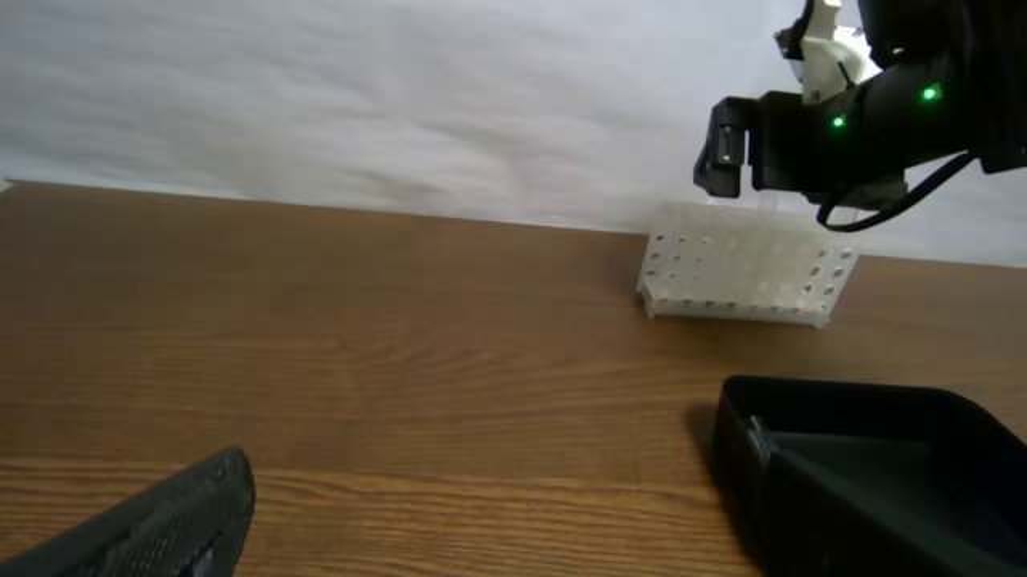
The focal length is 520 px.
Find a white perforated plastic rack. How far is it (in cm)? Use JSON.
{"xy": [746, 274], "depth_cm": 47.0}
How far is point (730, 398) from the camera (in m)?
0.334
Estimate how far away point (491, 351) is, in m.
0.414
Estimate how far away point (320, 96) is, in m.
0.566
